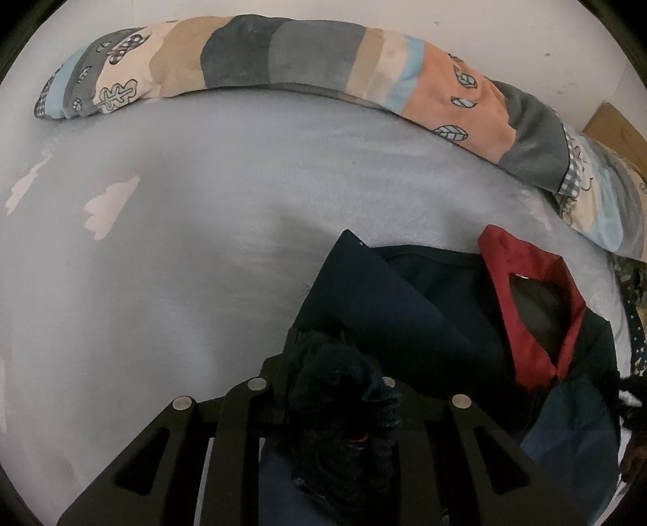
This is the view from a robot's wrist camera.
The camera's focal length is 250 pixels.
Give me the depth of the pale blue bedsheet near 202,243.
A: 111 mm
B: 69 mm
C: 180 mm
D: 292 mm
-> C
The surface at 498,299 from the long patchwork pillow near 283,61, distance?
A: 372 mm
B: 658 mm
-> A
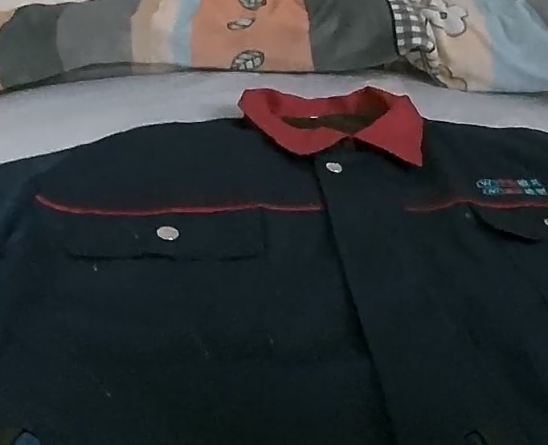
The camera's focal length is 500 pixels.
Give me the depth of the large navy work jacket near 256,328.
A: 242 mm
B: 111 mm
-> A
The large navy work jacket near 256,328 from the long patchwork quilt roll near 224,27, distance?
A: 375 mm
B: 254 mm
C: 553 mm
D: 172 mm
-> C
